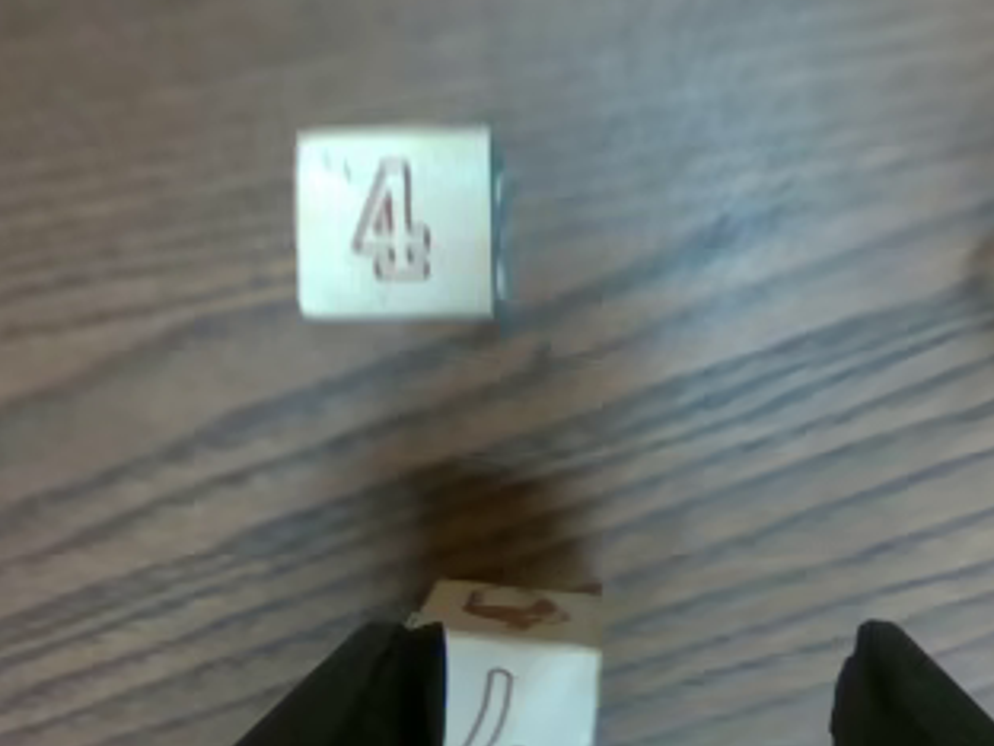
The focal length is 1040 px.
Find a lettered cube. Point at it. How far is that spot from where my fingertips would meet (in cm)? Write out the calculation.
Where the fingertips would meet: pixel (595, 682), depth: about 9.5 cm
Lettered cube: pixel (399, 183), depth: about 16.3 cm
Forward = object depth - fingertip depth = 16.3 - 9.5 = 6.8 cm
Right of the fingertips: about -3.1 cm
Down from the fingertips: about -5.4 cm
Straight-line distance = sqrt(forward^2 + right^2 + down^2) = sqrt(6.8^2 + (-3.1)^2 + (-5.4)^2) = 9.2 cm
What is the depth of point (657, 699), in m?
0.192
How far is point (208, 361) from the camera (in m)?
0.192
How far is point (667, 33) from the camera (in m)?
0.195
